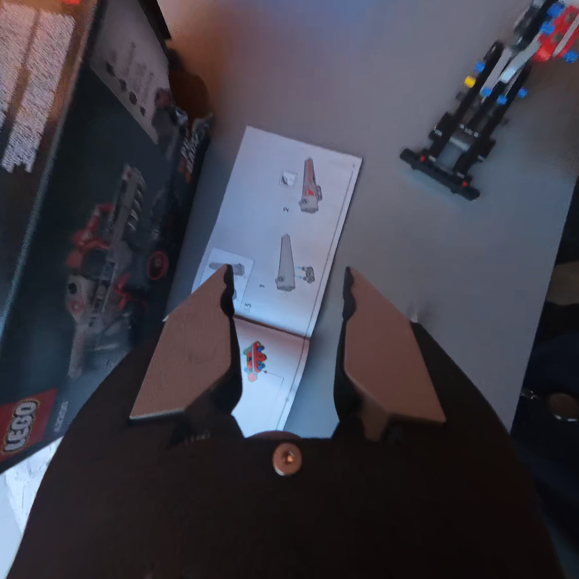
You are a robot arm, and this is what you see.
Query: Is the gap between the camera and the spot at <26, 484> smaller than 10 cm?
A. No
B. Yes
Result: A
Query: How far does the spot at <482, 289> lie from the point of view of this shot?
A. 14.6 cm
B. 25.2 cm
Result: B
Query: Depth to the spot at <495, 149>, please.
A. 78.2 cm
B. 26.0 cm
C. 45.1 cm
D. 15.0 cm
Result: B
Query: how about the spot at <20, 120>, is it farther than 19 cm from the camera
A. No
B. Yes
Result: A
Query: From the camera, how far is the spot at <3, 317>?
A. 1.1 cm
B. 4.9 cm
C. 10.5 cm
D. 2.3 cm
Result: C
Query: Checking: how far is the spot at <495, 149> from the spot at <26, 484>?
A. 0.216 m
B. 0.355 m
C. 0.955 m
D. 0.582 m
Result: D
